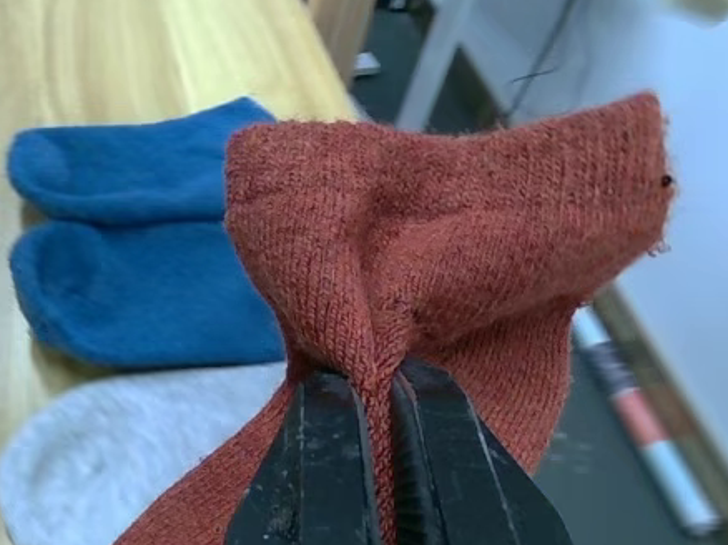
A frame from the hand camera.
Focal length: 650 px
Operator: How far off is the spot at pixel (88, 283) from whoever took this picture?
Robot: 26.6 cm
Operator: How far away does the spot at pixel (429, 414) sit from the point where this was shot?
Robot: 8.0 cm
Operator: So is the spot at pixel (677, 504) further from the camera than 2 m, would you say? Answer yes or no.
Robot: no
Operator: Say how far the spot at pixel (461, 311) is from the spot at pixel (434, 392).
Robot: 2.4 cm
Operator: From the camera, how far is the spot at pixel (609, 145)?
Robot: 10.6 cm
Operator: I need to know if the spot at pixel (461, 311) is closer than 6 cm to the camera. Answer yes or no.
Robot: no
